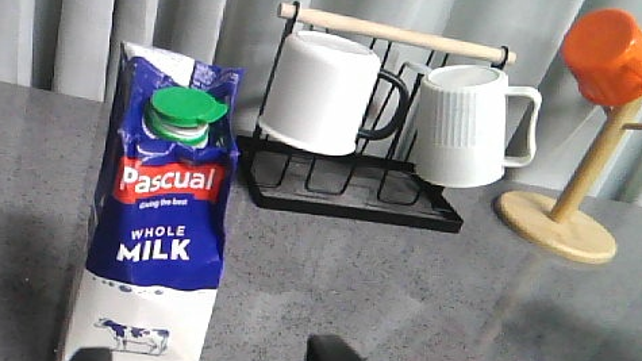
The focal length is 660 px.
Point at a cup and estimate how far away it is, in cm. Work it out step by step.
Position in the image: (460, 148)
Opposite edges: (473, 186), (476, 66)
Size in pixels = sqrt((476 - 473)^2 + (186 - 66)^2) = 120 px
Physical size ≈ 11.5 cm
Depth = focal length * physical size / size in pixels = 660 * 11.5 / 120 = 63.2 cm
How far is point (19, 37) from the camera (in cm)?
70.7
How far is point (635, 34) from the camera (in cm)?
63.2
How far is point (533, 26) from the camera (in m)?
0.750
